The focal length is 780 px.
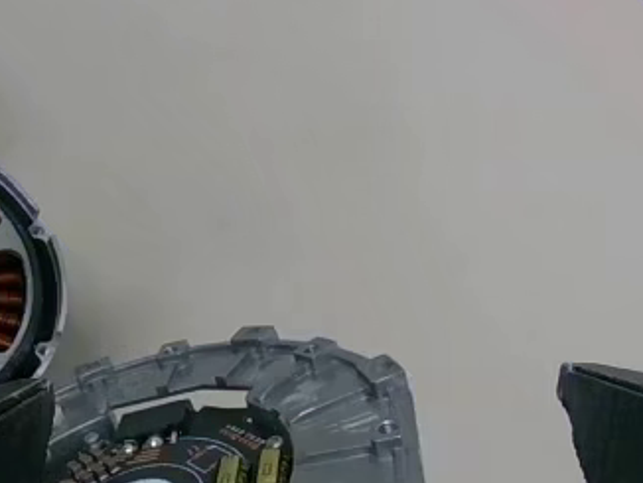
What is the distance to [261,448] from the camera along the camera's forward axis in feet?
0.398

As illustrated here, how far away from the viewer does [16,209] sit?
18.2 cm

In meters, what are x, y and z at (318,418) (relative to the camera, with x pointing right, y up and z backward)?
(0.000, -0.027, -0.119)

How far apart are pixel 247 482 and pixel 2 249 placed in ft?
0.302

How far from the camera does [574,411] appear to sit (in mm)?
104

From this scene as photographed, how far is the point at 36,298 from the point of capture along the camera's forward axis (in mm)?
168

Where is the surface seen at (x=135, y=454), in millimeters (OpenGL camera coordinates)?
(-32, -37, -129)

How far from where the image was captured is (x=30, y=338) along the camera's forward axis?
6.37 inches

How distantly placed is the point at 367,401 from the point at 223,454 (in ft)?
0.084

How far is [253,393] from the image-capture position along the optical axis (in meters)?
0.127

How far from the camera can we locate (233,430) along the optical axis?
129 millimetres

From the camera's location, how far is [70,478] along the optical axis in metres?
0.124

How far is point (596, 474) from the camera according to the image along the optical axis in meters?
0.098

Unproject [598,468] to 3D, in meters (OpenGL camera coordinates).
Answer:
(0.033, -0.028, -0.097)
